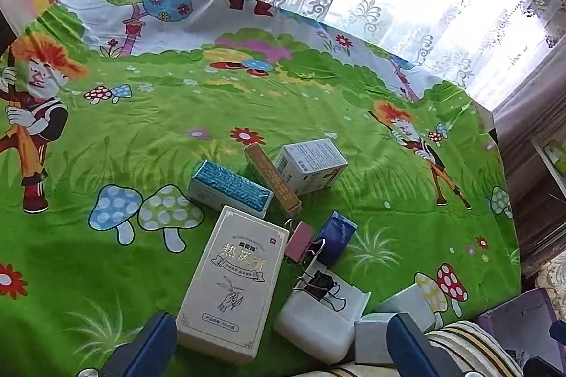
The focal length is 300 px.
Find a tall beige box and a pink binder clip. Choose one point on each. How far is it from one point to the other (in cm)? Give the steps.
Tall beige box: pixel (232, 285), depth ~ 18.5 cm
Pink binder clip: pixel (299, 241), depth ~ 24.6 cm
Difference across the image ~ 5.2 cm
Depth difference = 24.6 - 18.5 = 6.1 cm
Total distance = sqrt(difference across the image**2 + depth difference**2) = sqrt(5.2**2 + 6.1**2) = 8.0 cm
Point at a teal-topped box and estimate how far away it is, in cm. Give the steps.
Pixel: (230, 187)
Edge pixels: (192, 177), (267, 209)
Span in the image = sqrt((267 - 192)**2 + (209 - 177)**2) = 82 px
True span ~ 7.0 cm
Distance = focal length * true span / span in the image = 300 * 7.0 / 82 = 25.6 cm
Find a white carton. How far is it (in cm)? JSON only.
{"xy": [310, 165], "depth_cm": 28.7}
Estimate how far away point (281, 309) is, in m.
0.244
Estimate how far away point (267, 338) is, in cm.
22.6
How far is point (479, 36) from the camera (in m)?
0.631
